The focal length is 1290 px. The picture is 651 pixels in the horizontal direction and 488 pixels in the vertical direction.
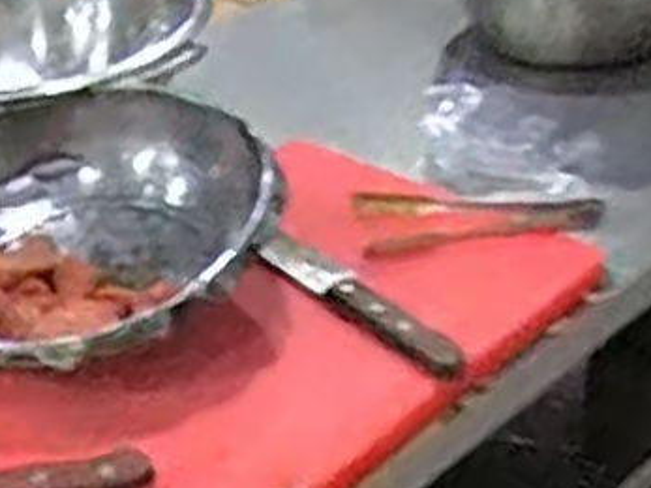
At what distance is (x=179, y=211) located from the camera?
964mm

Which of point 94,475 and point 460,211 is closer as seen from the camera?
point 94,475

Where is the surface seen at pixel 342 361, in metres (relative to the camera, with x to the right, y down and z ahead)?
(0.011, 0.078, 0.863)

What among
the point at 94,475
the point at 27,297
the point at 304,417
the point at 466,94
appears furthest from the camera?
the point at 466,94

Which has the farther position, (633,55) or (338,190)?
(633,55)

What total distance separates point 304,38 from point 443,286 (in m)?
0.526

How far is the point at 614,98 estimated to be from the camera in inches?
53.43

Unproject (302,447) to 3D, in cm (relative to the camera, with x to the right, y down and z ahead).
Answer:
(-1.4, 12.2, 77.5)

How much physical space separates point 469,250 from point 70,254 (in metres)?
0.307

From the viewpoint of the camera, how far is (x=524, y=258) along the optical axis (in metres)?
1.011

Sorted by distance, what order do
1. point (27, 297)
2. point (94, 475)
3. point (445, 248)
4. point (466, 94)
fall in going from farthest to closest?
point (466, 94) > point (445, 248) > point (27, 297) > point (94, 475)

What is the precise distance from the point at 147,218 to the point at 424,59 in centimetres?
52.8

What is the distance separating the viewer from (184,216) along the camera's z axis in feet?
3.158

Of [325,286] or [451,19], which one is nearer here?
[325,286]

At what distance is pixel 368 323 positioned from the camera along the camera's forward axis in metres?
0.899

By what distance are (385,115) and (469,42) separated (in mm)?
115

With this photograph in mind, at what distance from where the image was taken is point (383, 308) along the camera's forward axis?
89.9 cm

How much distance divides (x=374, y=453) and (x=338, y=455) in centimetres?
2.3

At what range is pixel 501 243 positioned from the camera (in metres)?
1.016

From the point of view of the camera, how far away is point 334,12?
1.456 metres

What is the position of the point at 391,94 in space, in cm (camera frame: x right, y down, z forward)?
(6.8, -15.8, 139.6)

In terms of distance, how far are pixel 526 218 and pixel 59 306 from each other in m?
0.377

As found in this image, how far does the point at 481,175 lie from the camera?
113.0 centimetres
